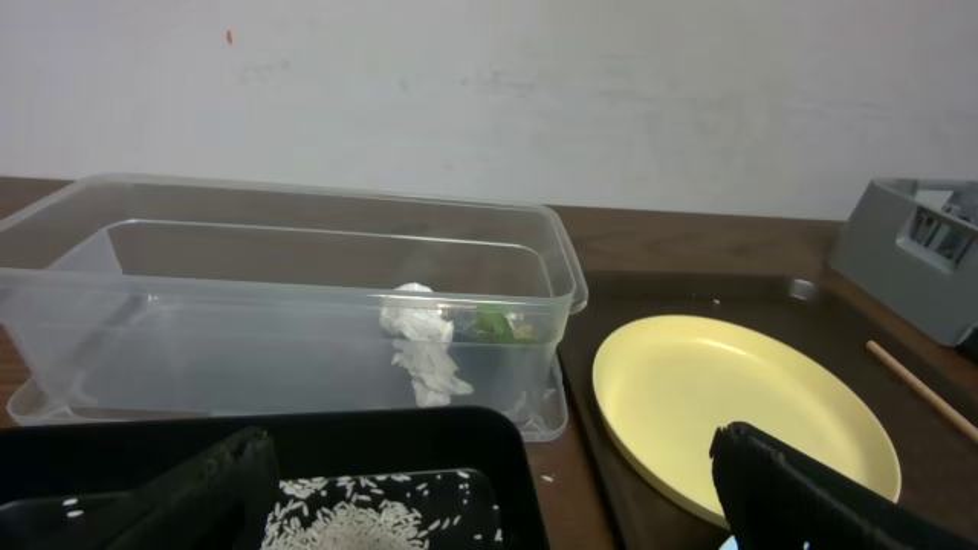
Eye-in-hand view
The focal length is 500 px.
<question>How far do the fingertips need to slide left or right to match up with the chopstick @ (932, 397)? Tell me briefly.</question>
<answer>Close to 32.8 centimeters to the right.</answer>
<question>In this wrist-cam shot, is the plate @ (694, 373) on the left or the right side of the fingers? Tell me briefly.</question>
<answer>Right, as far as I can tell.</answer>
<question>What depth does the camera see the plate @ (694, 373) at? Tell me briefly.</question>
<answer>Maybe 36.6 centimeters.</answer>
<question>What's the approach-axis offset to the chopstick @ (932, 397) from the fingertips? Tell me briefly.</question>
<answer>About 21.9 centimeters.</answer>
